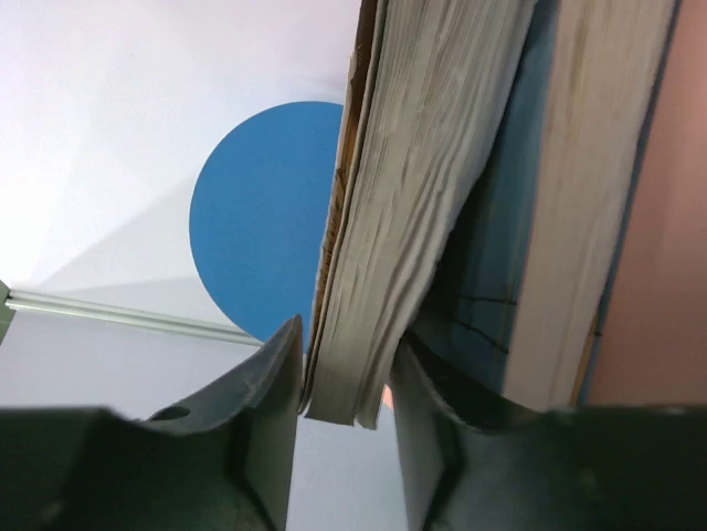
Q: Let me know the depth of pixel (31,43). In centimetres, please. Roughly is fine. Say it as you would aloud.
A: Thirty-five centimetres
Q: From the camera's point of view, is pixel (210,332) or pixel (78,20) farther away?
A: Pixel (210,332)
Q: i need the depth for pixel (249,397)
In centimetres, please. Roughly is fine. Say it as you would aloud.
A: Eight centimetres
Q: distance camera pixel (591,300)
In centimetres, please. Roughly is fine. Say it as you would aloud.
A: Eleven centimetres
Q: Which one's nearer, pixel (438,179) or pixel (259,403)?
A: Pixel (259,403)
